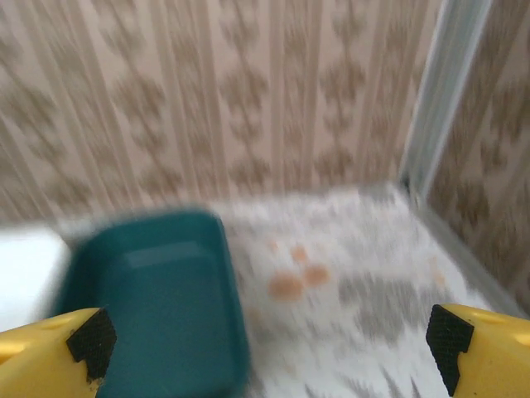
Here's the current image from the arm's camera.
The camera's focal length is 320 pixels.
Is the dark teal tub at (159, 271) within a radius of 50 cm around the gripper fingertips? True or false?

True

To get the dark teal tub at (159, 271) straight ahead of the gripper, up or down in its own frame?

Down

